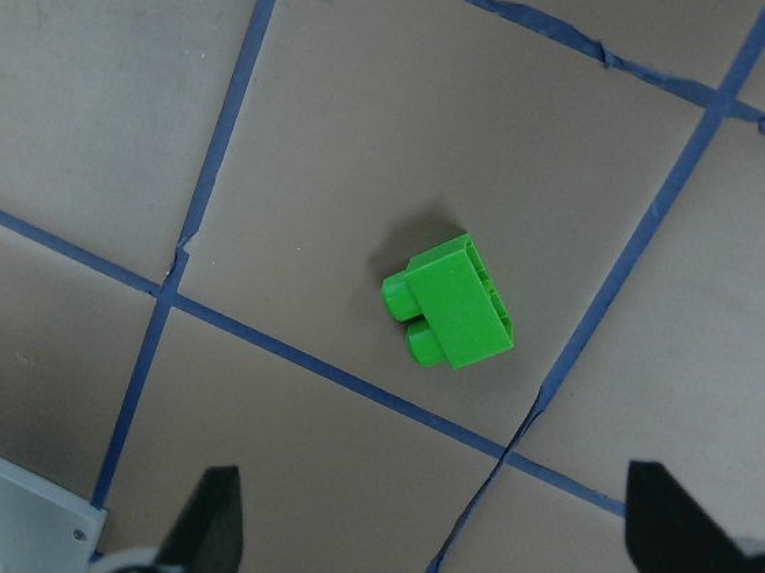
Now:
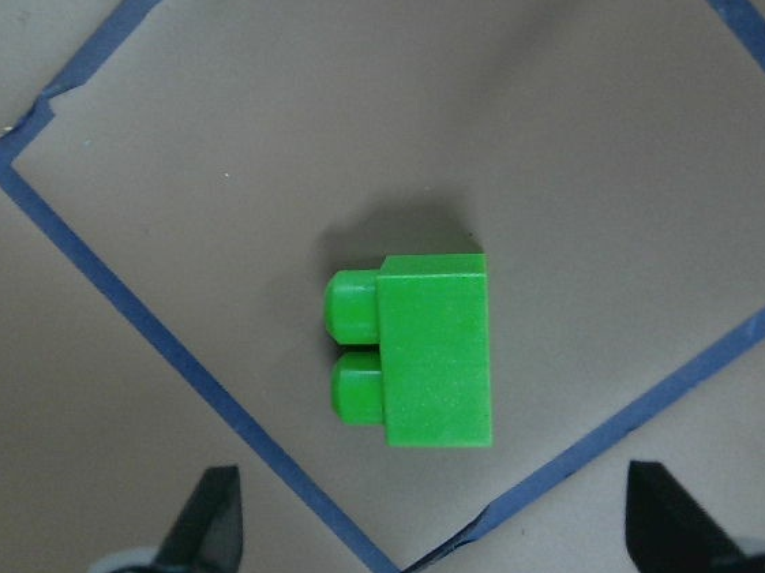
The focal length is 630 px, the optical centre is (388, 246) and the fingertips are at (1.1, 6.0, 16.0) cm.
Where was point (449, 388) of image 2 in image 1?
[472, 322]
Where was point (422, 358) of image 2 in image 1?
[449, 311]
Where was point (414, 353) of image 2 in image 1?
[444, 310]
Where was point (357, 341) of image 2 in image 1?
[410, 316]
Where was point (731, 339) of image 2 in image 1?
[645, 222]
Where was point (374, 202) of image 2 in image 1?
[389, 228]
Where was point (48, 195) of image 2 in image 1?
[204, 301]
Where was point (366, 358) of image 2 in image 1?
[419, 324]
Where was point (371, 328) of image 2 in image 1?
[414, 305]
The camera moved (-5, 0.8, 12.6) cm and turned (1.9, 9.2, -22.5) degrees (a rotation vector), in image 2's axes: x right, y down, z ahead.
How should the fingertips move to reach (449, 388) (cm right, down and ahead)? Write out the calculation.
Match in image 1: (472, 322)
Lens distortion: small
With the camera's turn undone = (472, 322) rotated by (-1.9, -9.2, 22.5) degrees = (334, 349)
Parallax in x = 334 − 449 = -115 px
Pixels from centre = 334 − 388 = -54 px
Depth = (focal length × move right − pixels from centre × move ahead) ÷ parallax = (630 × (-5) − (-54) × 12.6) ÷ (-115) = (-3150 − (-680.4)) ÷ (-115) = -2469.6 ÷ (-115) = 21.5 cm
Right of the camera = (x − centre x) × depth ÷ focal length = (449 − 388) × 21.5 ÷ 630 = 2.1 cm
Down from the camera = (y − centre y) × depth ÷ focal length = (388 − 246) × 21.5 ÷ 630 = 4.8 cm
Offset = (right, down, depth) − fingertips = (2.1, 4.8, 21.5) − (1.1, 6.0, 16.0) = (1.0, -1.2, 5.5) cm
Between the fingers? no
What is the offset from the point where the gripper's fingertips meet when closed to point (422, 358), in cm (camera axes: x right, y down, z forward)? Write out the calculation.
Match in image 1: (449, 311)
Lens distortion: small
With the camera's turn undone = (449, 311) rotated by (-1.9, -9.2, 22.5) degrees = (316, 331)
Parallax in x = 316 − 422 = -106 px
Pixels from centre = 316 − 388 = -72 px
Depth = (focal length × move right − pixels from centre × move ahead) ÷ parallax = (630 × (-5) − (-72) × 12.6) ÷ (-106) = (-3150 − (-907.2)) ÷ (-106) = -2242.8 ÷ (-106) = 21.2 cm
Right of the camera = (x − centre x) × depth ÷ focal length = (422 − 388) × 21.2 ÷ 630 = 1.1 cm
Down from the camera = (y − centre y) × depth ÷ focal length = (358 − 246) × 21.2 ÷ 630 = 3.8 cm
Offset = (right, down, depth) − fingertips = (1.1, 3.8, 21.2) − (1.1, 6.0, 16.0) = (0.0, -2.2, 5.2) cm
Between the fingers? no
